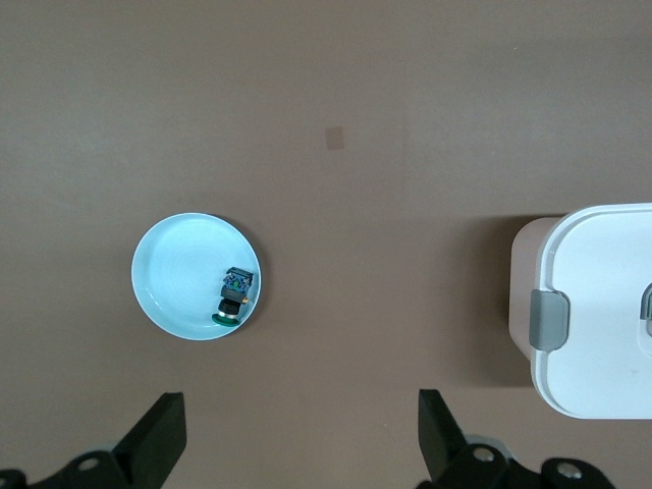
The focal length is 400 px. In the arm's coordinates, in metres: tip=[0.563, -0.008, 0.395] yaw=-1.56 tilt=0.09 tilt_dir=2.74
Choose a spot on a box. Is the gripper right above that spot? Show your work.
Box: at (601, 307)
Going straight down, the gripper lands at: (331, 245)
Error right in the image ≈ 0.286 m
Error up in the image ≈ -0.046 m
Image right, in the arm's axes = (cos(yaw), sin(yaw)) = (cos(-1.56), sin(-1.56)) = (0.011, -1.000)
Image up, in the arm's axes = (-sin(yaw), cos(yaw)) = (1.000, 0.011)
Move = error right × image right + error up × image up = 0.286 × (0.011, -1.000) + (-0.046) × (1.000, 0.011) = (-0.043, -0.287) m
Goal = tip + move = (0.563, -0.008) + (-0.043, -0.287) = (0.520, -0.295) m
Length of the move = √((-0.043)² + (-0.287)²) = 0.290 m
Lined up (within 0.02 m)? 0.290 ≥ 0.02, so no
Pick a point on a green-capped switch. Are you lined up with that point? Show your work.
Green-capped switch: at (233, 297)
Going straight down, the gripper lands at: (331, 245)
Error right in the image ≈ -0.136 m
Error up in the image ≈ -0.066 m
Image right, in the arm's axes = (cos(yaw), sin(yaw)) = (cos(-1.56), sin(-1.56)) = (0.011, -1.000)
Image up, in the arm's axes = (-sin(yaw), cos(yaw)) = (1.000, 0.011)
Move = error right × image right + error up × image up = -0.136 × (0.011, -1.000) + (-0.066) × (1.000, 0.011) = (-0.067, 0.135) m
Goal = tip + move = (0.563, -0.008) + (-0.067, 0.135) = (0.496, 0.127) m
Length of the move = √((-0.067)² + 0.135²) = 0.151 m
Lined up (within 0.02 m)? 0.151 ≥ 0.02, so no
